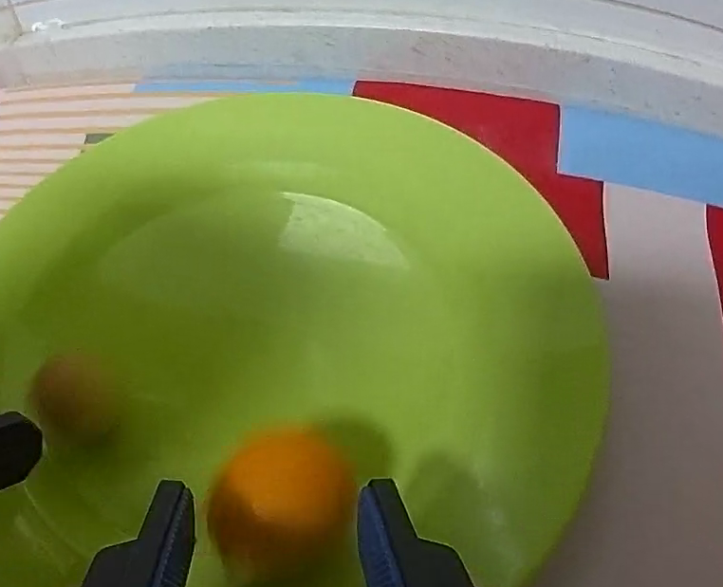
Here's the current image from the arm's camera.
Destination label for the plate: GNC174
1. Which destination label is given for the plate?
The destination label given for the plate is GNC174.
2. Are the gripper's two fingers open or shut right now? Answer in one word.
Open
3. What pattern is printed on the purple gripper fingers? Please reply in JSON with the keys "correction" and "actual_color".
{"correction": "The gripper fingers are not purple, and no printed pattern is visible on them.", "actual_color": "black or dark grey"}
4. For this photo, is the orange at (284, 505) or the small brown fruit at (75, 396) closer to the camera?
The orange.
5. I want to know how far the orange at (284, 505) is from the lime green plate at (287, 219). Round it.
Around 0.12 metres.
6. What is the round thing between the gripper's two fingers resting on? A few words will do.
On a green plate
